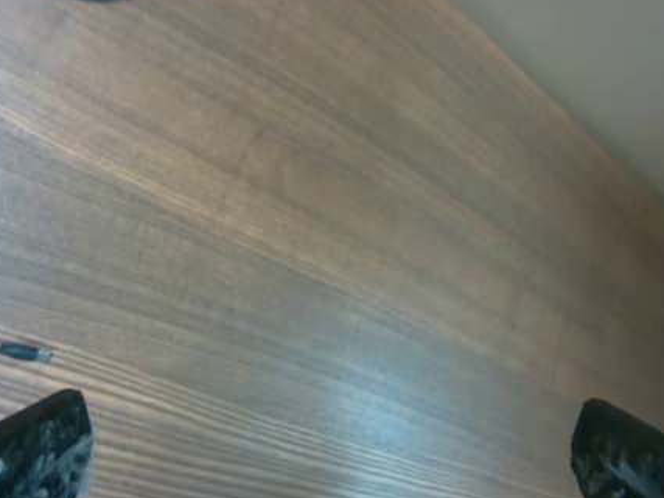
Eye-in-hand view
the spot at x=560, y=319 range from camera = 65.3 cm
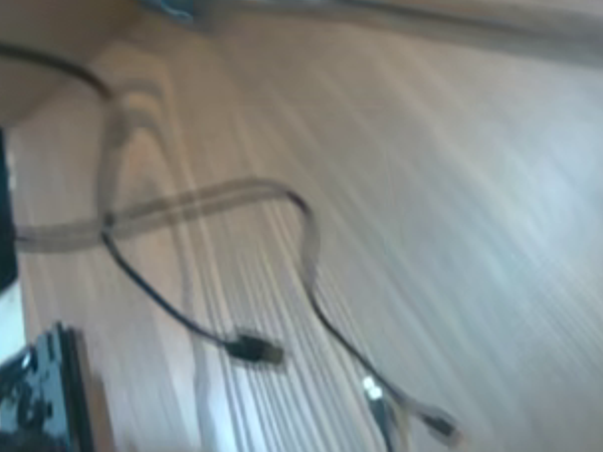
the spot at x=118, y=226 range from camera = 64.7 cm
